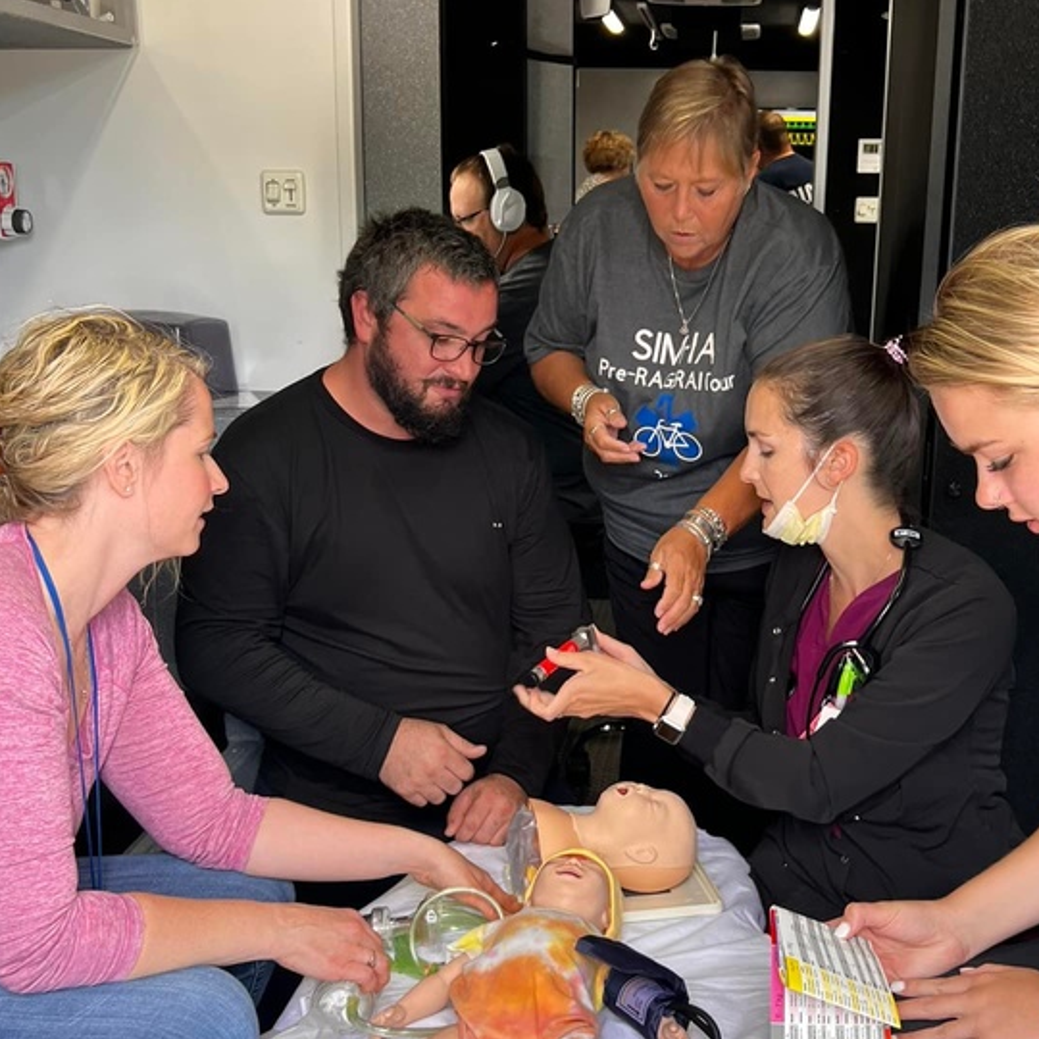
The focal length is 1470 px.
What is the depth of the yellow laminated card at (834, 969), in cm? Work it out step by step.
Edges: (772, 910), (899, 1028)
Physical size: about 17.1 cm
Apparent size = sqrt((899 - 772)^2 + (1028 - 910)^2) = 173 px
Depth = focal length * physical size / apparent size = 1470 * 17.1 / 173 = 145.3 cm
